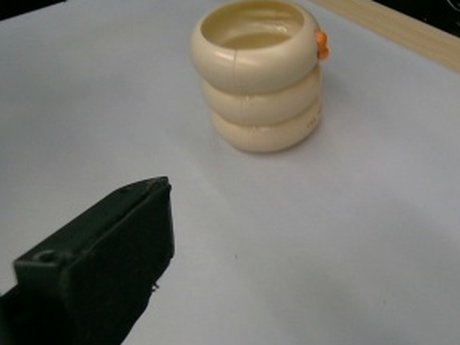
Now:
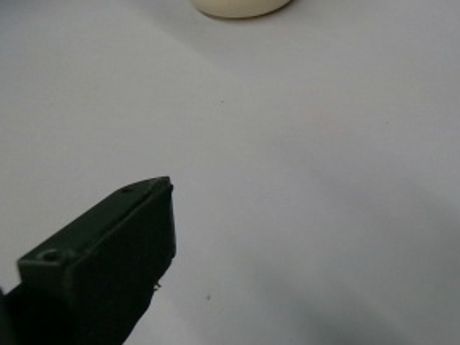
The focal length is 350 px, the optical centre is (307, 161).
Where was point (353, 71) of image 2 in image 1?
[359, 233]
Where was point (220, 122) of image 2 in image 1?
[232, 282]
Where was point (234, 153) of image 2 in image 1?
[243, 322]
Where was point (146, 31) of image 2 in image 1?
[173, 156]
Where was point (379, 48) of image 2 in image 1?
[385, 206]
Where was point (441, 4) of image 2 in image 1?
[449, 153]
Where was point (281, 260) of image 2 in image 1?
out of view
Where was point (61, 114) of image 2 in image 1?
hidden
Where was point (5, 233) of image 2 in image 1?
out of view
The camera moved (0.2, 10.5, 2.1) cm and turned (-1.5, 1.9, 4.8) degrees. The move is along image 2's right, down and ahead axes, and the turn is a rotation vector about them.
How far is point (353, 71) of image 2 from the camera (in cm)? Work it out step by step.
Match in image 1: (359, 233)
Lens distortion: small
Corrected for the turn = (359, 233) rotated by (1.5, -1.9, -4.8) degrees = (352, 219)
Parallax in y = 219 - 71 = 148 px
Pixels from centre = 219 - 161 = 58 px
Depth = (focal length * move down - pixels from centre * move ahead) / parallax = (350 * 10.5 - 58 * 2.1) / 148 = (3675 - 121.8) / 148 = 3553.2 / 148 = 24.0 cm
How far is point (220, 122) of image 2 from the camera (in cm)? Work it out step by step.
Match in image 1: (232, 282)
Lens distortion: small
Corrected for the turn = (232, 282) rotated by (1.5, -1.9, -4.8) degrees = (231, 279)
Parallax in y = 279 - 122 = 157 px
Pixels from centre = 279 - 161 = 118 px
Depth = (focal length * move down - pixels from centre * move ahead) / parallax = (350 * 10.5 - 118 * 2.1) / 157 = (3675 - 247.8) / 157 = 3427.2 / 157 = 21.8 cm
